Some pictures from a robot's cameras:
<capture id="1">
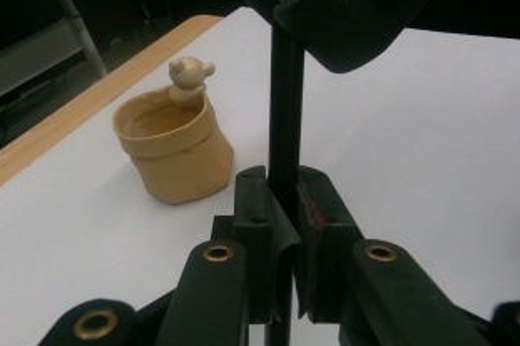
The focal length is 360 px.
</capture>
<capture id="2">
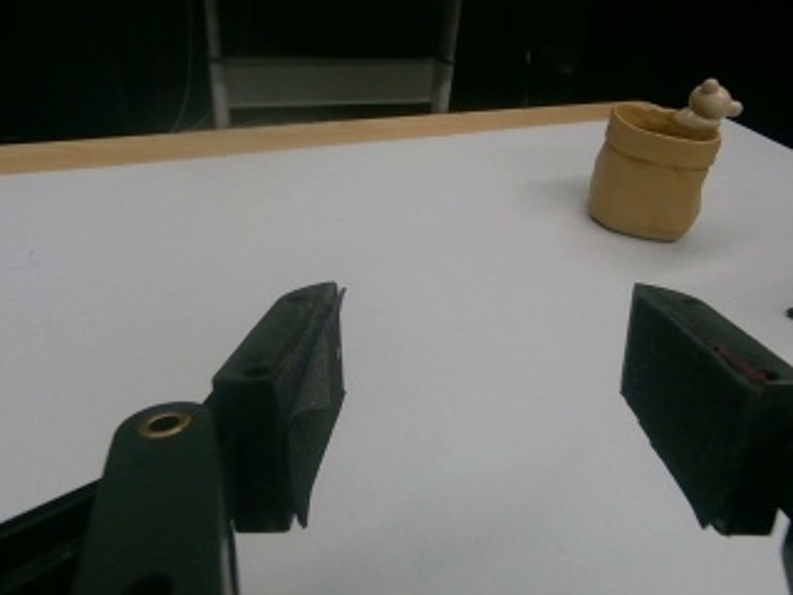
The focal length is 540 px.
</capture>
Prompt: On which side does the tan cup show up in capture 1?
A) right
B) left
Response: B

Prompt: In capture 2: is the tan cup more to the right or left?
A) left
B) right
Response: B

